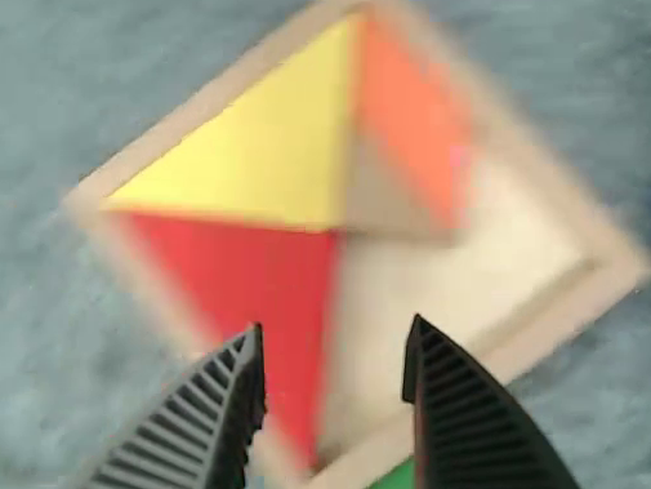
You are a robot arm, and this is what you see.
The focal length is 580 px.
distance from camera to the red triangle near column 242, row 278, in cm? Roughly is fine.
About 17 cm
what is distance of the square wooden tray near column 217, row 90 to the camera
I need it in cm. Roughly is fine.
About 18 cm
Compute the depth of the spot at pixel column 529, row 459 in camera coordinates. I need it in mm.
About 86 mm
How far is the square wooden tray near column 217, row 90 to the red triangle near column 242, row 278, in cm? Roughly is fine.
About 6 cm
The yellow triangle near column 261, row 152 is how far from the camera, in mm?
About 180 mm
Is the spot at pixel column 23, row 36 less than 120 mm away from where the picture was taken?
No
